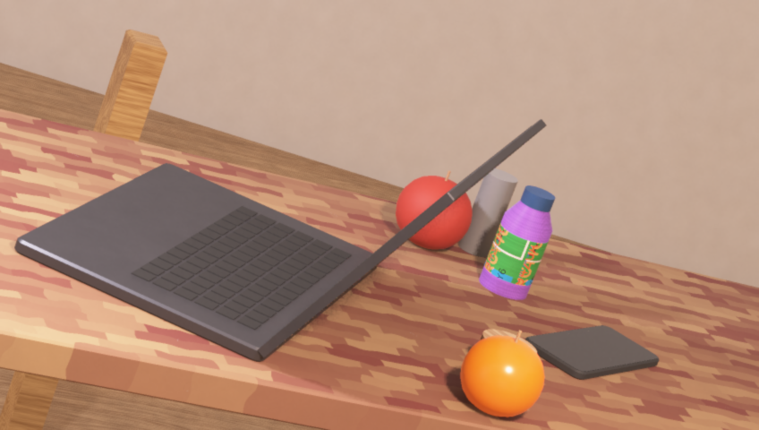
Prompt: distance from camera to the bottle located at (x=519, y=245)?
[a] 4.49 m [b] 2.11 m
Response: [b] 2.11 m

Prompt: The laptop located at (x=217, y=255) is how far from the camera?
[a] 13.93 m [b] 1.92 m [c] 7.20 m [d] 3.72 m
Response: [b] 1.92 m

Prompt: Along the viewing direction, how far away is the phone located at (x=592, y=352)?
[a] 1.03 m [b] 2.04 m
Response: [b] 2.04 m

Prompt: Next, the distance between the bottle located at (x=519, y=245) and the laptop located at (x=217, y=255).
[a] 0.69 m [b] 1.48 m [c] 0.32 m [d] 3.17 m
Response: [c] 0.32 m

Prompt: Could you estimate how far the cylinder located at (x=488, y=212) is from the camera?
[a] 2.19 m [b] 4.28 m
Response: [a] 2.19 m

Prompt: Find the real distance, not the image one, between the cylinder located at (x=488, y=212) and the phone located at (x=592, y=352).
[a] 0.39 m [b] 0.22 m
Response: [b] 0.22 m

Prompt: Seen from the camera, which is farther off, the surface at (x=525, y=216) or the surface at (x=51, y=38)?
[a] the surface at (x=51, y=38) [b] the surface at (x=525, y=216)
Response: [a] the surface at (x=51, y=38)

